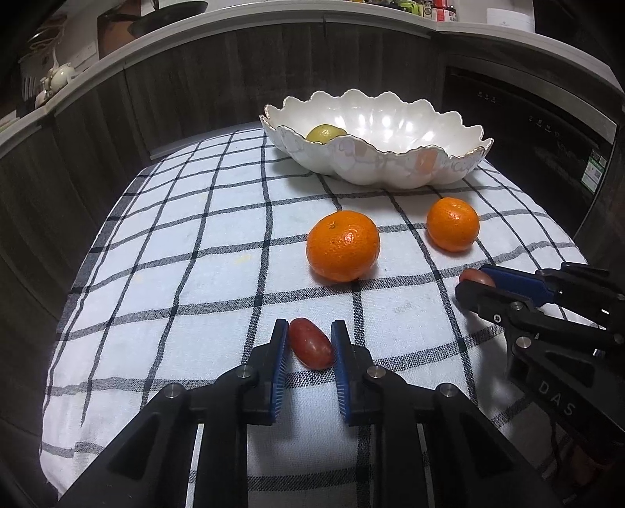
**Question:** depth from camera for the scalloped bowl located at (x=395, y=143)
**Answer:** 31.4 cm

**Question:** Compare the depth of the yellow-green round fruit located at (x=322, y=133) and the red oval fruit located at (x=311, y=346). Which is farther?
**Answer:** the yellow-green round fruit

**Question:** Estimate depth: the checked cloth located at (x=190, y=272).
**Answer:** 16.6 cm

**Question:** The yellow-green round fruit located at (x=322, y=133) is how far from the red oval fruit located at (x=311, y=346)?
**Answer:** 21.0 cm

